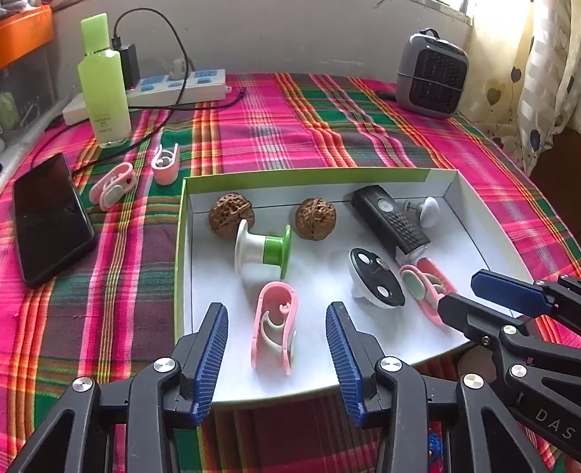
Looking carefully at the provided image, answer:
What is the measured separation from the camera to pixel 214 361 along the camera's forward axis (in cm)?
8.9

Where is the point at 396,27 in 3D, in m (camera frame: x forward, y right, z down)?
(0.472, 0.241, -0.461)

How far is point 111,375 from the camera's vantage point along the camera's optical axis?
0.412ft

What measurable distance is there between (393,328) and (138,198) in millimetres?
219

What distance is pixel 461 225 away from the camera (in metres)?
0.23

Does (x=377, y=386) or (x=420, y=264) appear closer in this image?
(x=377, y=386)

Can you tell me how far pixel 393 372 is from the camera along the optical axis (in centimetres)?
7.2

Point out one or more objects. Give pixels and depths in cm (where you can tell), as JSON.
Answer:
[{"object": "curtain", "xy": [553, 39]}, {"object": "white tray", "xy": [480, 242], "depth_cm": 21.2}]

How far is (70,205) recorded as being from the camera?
18.9cm

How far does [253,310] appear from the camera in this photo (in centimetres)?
16.4

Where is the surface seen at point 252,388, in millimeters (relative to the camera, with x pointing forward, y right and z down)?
(134, -19, 80)

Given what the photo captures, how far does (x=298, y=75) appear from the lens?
1.471ft

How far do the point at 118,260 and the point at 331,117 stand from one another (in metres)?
0.29

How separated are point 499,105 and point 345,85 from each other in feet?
1.54

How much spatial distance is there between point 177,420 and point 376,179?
0.21 metres

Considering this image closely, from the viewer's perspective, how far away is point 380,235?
197mm

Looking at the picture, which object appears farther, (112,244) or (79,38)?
(79,38)

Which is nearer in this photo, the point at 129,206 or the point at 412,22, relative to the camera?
the point at 129,206
